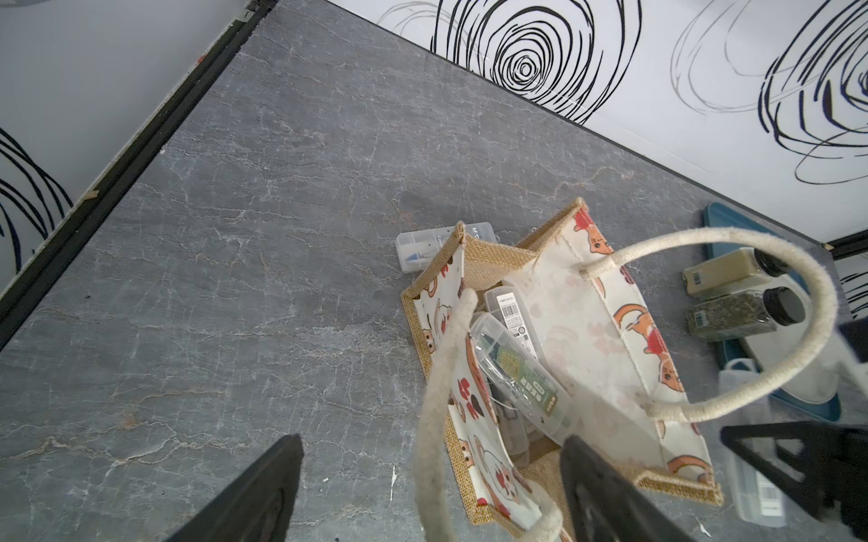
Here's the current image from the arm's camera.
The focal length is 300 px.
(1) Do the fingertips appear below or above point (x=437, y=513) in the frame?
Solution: above
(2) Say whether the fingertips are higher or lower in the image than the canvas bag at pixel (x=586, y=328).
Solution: lower
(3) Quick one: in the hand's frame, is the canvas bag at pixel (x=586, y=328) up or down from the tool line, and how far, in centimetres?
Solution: down 8.4 cm
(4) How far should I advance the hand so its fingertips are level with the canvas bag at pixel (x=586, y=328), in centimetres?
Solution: 17.1 cm
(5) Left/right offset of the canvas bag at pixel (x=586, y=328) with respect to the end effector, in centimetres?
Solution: right 14.6 cm
